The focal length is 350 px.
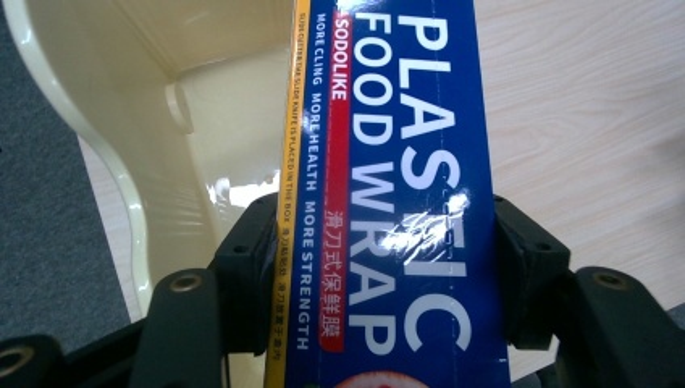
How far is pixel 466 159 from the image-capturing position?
0.093m

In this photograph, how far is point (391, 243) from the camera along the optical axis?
0.085 m

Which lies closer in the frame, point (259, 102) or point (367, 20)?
point (367, 20)

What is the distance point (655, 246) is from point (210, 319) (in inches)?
21.31

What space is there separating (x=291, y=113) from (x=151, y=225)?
17.5 centimetres

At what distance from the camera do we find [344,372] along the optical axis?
7.5 cm

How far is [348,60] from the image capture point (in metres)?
0.102

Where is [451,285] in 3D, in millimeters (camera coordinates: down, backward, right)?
(21, -83, 26)

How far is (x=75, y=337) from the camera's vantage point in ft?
2.993

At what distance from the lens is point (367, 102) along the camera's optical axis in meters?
0.096

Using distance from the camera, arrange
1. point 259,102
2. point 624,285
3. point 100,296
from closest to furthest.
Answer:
point 624,285 → point 259,102 → point 100,296

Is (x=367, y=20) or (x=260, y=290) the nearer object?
(x=260, y=290)

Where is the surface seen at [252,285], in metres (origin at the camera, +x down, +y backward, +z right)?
(0.019, -0.072, -0.018)

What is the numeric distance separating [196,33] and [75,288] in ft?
2.995

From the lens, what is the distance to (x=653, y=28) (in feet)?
1.501

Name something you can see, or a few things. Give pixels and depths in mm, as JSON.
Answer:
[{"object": "box", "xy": [396, 186], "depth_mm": 89}]

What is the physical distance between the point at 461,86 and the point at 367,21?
3.6 centimetres

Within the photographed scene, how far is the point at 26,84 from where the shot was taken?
96.7cm
